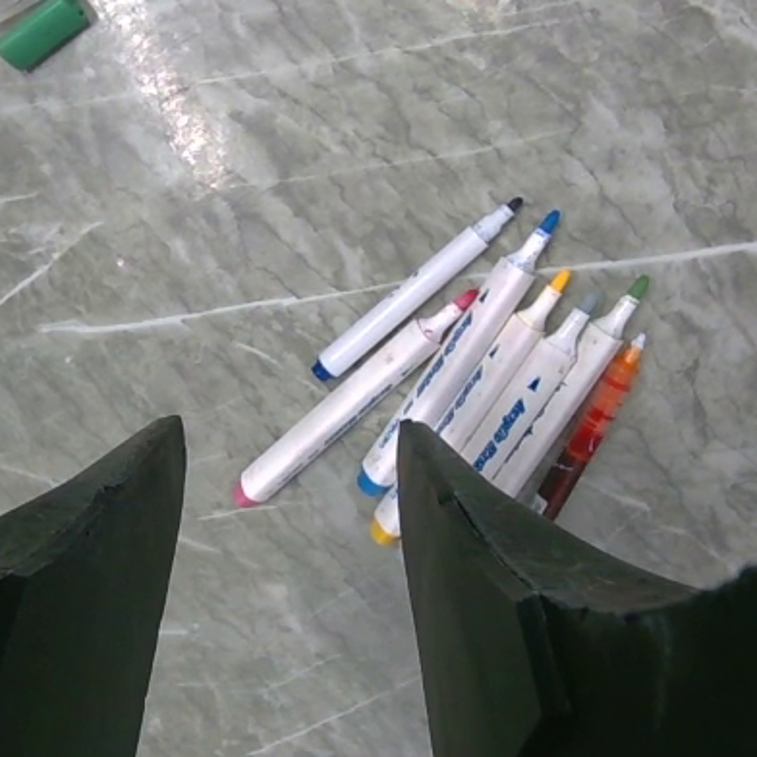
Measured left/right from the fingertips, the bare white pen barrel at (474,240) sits 5.5 centimeters to the right.
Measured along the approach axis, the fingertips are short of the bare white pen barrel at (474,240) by 9.6 centimeters.
